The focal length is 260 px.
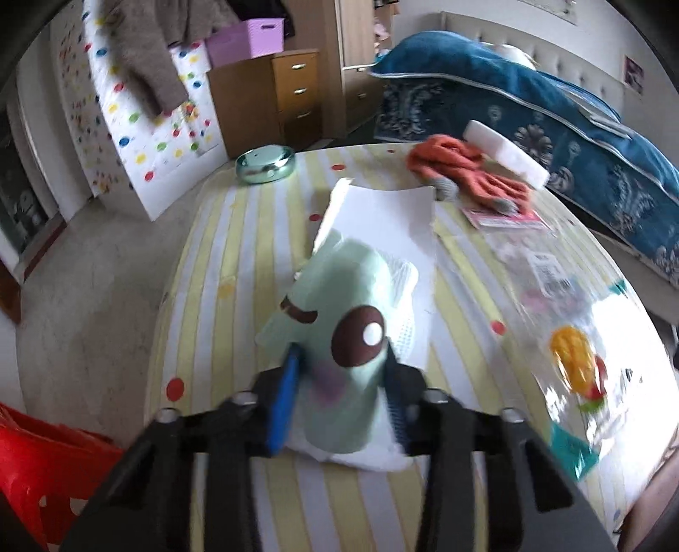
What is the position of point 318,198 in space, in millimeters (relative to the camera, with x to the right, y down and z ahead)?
(-18, -81, 229)

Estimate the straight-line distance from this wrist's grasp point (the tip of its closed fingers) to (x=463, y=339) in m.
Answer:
0.07

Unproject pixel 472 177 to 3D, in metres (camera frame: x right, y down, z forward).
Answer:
(0.134, -0.109, 0.221)

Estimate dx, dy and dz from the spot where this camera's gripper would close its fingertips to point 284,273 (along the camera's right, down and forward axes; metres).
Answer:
(-0.036, -0.044, 0.041)

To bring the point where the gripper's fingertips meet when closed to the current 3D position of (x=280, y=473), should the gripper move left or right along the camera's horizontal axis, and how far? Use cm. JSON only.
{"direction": "left", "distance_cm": 2.6}

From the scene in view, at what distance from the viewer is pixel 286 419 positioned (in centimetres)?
7.7

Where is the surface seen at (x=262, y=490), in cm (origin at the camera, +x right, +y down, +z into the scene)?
(-3.5, 9.3, 8.9)

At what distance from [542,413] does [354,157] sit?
1.002 feet

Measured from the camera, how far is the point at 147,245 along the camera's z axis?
3.036 ft

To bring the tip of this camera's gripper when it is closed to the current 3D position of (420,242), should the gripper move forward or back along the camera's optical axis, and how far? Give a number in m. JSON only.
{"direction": "forward", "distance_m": 0.052}

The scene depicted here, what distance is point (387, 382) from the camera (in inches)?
3.70

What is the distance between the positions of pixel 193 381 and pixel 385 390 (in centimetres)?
10.6

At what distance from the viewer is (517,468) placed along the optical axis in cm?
4.3

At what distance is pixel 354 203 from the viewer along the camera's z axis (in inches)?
8.58

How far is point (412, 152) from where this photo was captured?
0.817 ft

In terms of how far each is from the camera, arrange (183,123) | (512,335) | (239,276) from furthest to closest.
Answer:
(183,123), (239,276), (512,335)

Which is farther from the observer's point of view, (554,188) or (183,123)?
(183,123)

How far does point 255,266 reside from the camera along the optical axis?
0.18m

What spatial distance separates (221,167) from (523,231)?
1514 mm

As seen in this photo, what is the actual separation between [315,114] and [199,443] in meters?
1.54

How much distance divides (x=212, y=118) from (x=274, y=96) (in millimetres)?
426

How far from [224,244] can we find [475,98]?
0.50 m

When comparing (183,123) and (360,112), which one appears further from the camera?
(360,112)

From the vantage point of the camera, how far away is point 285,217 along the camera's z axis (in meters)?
0.21

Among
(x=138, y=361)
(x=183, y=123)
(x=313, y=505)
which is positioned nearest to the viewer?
(x=313, y=505)

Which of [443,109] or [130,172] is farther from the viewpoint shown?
[130,172]

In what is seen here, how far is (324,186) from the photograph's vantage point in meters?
0.24
